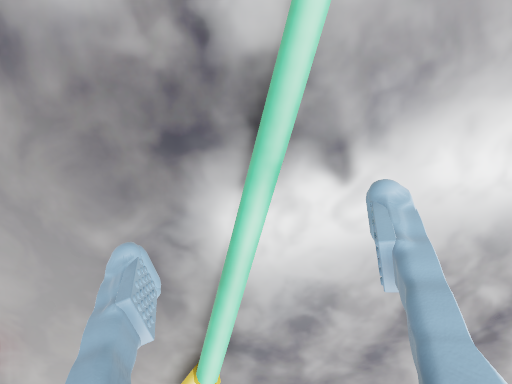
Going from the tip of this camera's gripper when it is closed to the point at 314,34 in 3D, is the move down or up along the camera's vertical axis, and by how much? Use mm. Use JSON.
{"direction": "up", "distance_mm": 85}

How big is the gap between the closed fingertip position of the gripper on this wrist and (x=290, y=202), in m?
0.04

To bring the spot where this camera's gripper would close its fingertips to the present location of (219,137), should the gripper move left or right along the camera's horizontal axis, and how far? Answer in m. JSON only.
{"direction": "left", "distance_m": 0.019}

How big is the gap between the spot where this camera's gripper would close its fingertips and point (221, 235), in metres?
0.04

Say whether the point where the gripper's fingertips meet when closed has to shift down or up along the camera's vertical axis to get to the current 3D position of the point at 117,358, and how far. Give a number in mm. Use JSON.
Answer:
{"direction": "down", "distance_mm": 29}

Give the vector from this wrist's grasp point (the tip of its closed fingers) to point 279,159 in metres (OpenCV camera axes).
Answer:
(0.011, -0.037, 0.002)

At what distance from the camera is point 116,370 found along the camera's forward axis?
8.2cm

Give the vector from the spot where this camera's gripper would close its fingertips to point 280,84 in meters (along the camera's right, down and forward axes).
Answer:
(0.010, -0.067, -0.012)

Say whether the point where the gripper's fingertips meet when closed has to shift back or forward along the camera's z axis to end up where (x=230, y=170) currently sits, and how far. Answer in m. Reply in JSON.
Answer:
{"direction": "forward", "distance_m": 0.019}

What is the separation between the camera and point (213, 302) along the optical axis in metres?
0.19

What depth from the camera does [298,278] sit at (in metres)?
0.18

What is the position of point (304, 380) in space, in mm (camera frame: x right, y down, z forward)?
(36, 141, 215)

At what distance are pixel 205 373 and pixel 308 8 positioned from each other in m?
0.21

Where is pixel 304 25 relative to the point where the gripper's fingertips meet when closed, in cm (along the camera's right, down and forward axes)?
(1.9, -8.7, -2.1)

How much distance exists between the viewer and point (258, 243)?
170mm

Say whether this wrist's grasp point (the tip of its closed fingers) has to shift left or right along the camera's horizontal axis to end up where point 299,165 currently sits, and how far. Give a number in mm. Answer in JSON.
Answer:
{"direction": "right", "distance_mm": 23}

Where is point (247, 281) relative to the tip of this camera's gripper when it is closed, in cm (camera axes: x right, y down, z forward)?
(-0.6, 3.5, 4.7)

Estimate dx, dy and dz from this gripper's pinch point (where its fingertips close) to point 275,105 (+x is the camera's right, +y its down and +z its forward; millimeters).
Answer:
(8, -59, -9)
